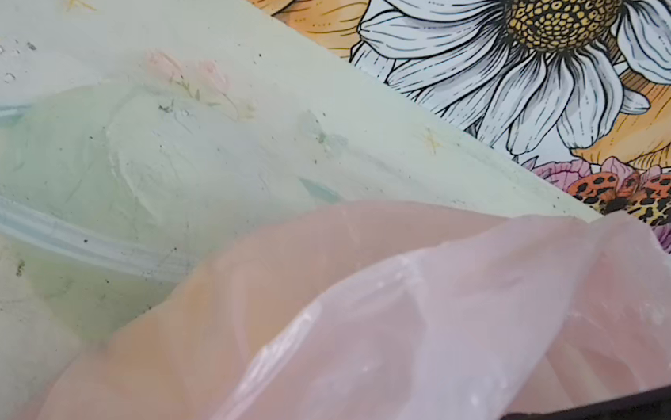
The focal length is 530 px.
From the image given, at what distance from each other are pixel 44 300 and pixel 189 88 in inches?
7.47

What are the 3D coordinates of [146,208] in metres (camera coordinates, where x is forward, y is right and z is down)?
(0.279, -0.103, -0.001)

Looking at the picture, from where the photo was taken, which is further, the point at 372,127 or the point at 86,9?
the point at 372,127

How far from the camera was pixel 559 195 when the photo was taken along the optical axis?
2.134 feet

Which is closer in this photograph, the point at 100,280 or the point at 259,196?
the point at 100,280

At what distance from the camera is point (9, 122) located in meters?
0.259

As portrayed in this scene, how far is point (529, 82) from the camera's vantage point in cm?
59.8

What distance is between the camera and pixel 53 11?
32.9cm

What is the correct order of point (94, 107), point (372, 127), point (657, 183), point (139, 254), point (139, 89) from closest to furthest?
point (139, 254)
point (94, 107)
point (139, 89)
point (372, 127)
point (657, 183)

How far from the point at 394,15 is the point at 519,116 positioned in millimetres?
184

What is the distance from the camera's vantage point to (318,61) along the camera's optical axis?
0.500m

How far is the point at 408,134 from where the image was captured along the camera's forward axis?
1.693 ft

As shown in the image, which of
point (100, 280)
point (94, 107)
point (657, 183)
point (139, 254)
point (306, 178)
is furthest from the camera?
point (657, 183)

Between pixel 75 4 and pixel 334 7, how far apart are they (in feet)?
0.827

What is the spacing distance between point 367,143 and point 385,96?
9.3 cm

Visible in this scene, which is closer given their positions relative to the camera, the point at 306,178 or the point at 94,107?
the point at 94,107

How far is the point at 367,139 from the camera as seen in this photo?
1.529 ft

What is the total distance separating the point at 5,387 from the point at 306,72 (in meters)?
0.349

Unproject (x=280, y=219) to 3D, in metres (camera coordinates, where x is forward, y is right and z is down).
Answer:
(0.338, -0.037, 0.007)

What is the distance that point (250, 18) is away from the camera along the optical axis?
1.551ft

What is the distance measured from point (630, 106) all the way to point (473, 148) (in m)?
0.180

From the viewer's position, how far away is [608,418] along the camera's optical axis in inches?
5.68

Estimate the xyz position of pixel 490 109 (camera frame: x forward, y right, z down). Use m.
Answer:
(0.616, 0.160, -0.096)
